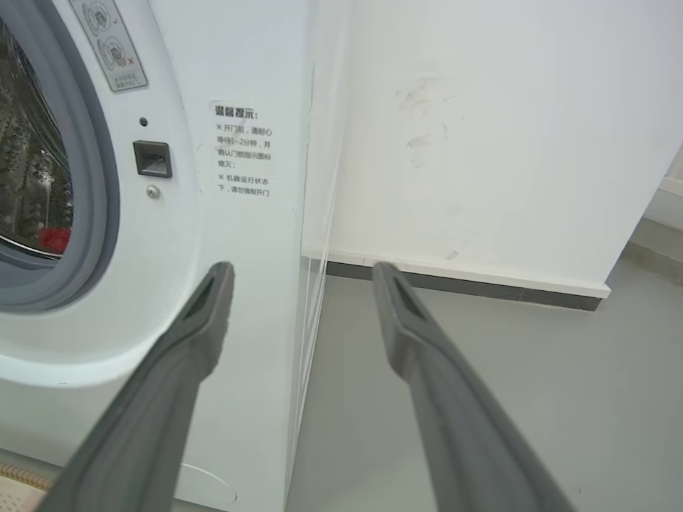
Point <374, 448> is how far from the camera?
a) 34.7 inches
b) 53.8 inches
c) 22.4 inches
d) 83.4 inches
c
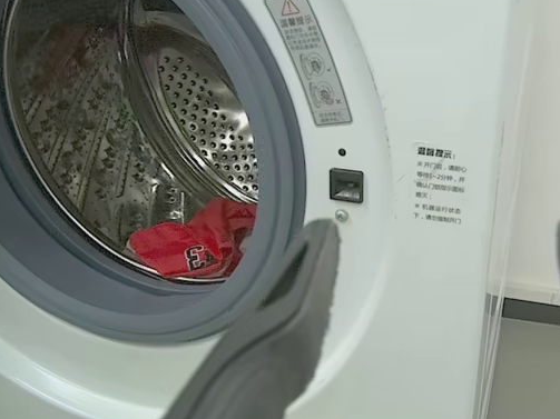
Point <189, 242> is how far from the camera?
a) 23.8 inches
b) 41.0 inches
a
